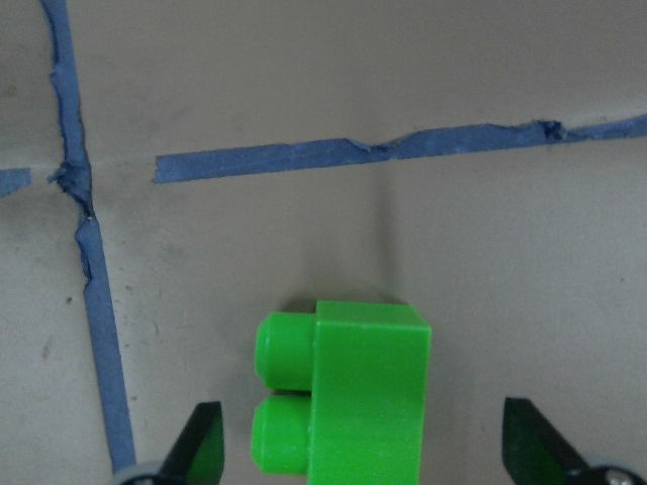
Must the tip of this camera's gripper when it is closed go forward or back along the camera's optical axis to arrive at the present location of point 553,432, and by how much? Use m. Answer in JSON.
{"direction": "back", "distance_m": 0.038}

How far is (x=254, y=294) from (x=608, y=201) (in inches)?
5.60

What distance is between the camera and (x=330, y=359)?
0.152 metres

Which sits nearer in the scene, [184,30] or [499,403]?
[184,30]

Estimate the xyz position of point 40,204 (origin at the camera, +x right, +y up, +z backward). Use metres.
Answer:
(-0.107, 0.014, -0.176)

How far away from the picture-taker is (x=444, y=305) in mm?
185

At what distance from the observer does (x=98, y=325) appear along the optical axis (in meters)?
0.182

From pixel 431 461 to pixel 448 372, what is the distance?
3.9cm

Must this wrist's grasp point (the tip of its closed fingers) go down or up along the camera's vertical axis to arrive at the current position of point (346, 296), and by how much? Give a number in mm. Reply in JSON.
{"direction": "up", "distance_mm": 37}

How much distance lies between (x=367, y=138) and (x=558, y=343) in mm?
112

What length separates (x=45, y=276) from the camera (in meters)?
0.179

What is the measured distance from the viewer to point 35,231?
17.7 centimetres

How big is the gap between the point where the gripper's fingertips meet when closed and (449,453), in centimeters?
5.9

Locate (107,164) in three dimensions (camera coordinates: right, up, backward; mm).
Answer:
(-81, 29, -174)

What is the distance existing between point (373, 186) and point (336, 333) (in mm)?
60

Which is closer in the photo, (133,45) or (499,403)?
(133,45)

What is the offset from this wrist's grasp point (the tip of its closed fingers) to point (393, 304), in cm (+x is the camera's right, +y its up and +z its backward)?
(1.5, 3.4, -2.2)

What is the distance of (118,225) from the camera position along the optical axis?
17.7 cm

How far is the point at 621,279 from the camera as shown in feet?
0.613

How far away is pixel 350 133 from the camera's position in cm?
17.6

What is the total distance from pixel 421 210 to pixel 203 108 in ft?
0.294

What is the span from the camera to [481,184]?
7.09 inches

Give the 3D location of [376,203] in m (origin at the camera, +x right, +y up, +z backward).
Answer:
(0.019, 0.015, -0.179)

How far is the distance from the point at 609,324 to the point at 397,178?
0.105m
